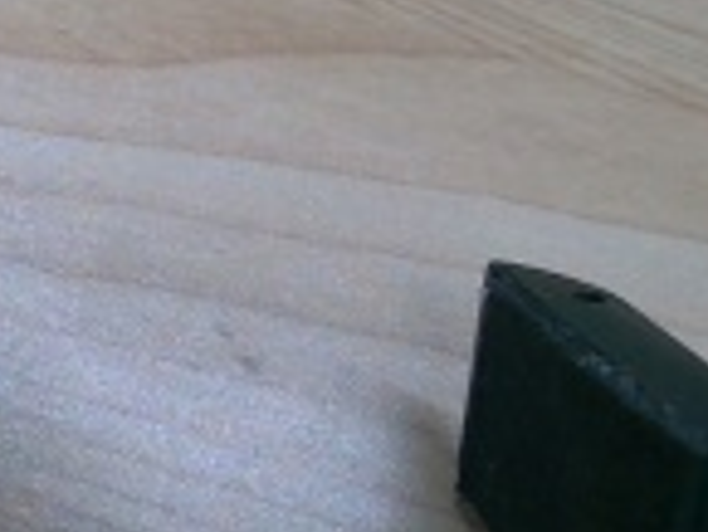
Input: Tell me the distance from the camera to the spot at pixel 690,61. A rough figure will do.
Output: Around 15 cm
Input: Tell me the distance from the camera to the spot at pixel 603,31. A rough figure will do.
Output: Around 15 cm
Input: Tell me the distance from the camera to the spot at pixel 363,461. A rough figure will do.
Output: Around 11 cm
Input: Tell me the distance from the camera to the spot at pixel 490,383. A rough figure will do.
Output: Around 10 cm
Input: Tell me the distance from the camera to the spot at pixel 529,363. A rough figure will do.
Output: Around 9 cm
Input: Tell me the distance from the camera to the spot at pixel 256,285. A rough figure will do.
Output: Around 12 cm
